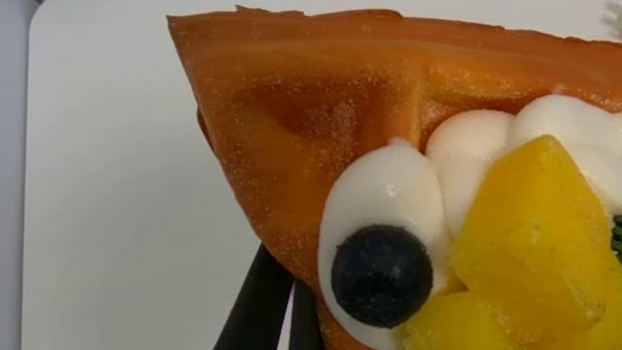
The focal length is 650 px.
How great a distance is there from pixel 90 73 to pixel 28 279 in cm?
14.1

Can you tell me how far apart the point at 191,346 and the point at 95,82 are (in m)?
0.194

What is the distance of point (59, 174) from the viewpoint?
450mm

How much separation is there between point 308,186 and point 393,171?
0.017 m

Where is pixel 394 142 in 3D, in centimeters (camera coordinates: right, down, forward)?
(1.3, -0.5, 9.6)

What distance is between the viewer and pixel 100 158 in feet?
1.462

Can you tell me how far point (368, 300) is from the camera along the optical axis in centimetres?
8.7

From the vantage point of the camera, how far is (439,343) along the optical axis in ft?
0.289

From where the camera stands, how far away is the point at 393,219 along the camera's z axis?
3.53 inches

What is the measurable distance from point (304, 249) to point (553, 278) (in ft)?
0.130

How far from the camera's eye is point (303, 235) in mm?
102

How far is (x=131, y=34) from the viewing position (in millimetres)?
472

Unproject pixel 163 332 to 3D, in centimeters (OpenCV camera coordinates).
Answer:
(-8.4, 9.3, 39.2)

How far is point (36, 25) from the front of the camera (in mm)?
496

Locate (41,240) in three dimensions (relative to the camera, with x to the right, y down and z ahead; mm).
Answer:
(-165, 43, 437)

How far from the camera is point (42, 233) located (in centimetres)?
43.8

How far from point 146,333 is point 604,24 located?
0.332 metres
